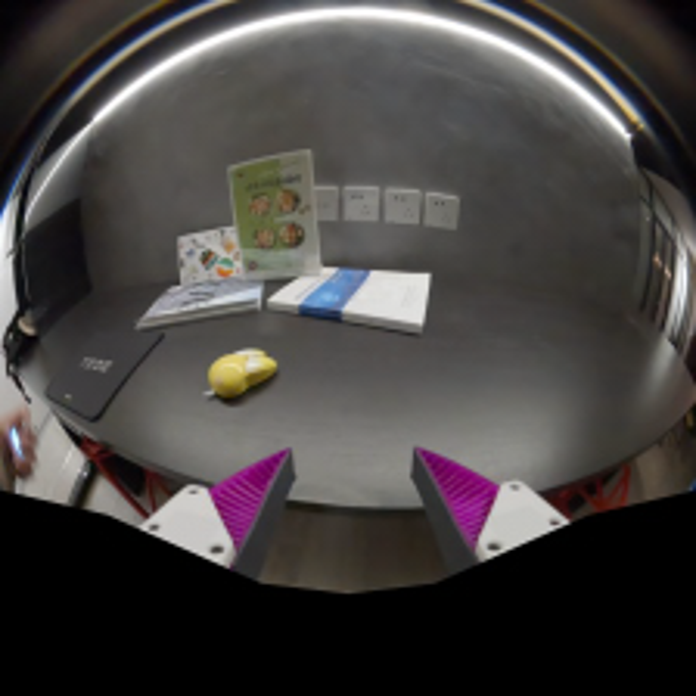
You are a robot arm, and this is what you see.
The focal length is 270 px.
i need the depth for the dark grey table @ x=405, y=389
roughly 33.9 centimetres

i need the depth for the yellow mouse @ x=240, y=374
roughly 31.6 centimetres

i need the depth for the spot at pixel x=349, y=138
roughly 51.6 centimetres

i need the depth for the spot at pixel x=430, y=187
roughly 56.9 centimetres

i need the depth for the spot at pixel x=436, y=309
roughly 54.2 centimetres

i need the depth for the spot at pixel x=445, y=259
roughly 66.2 centimetres

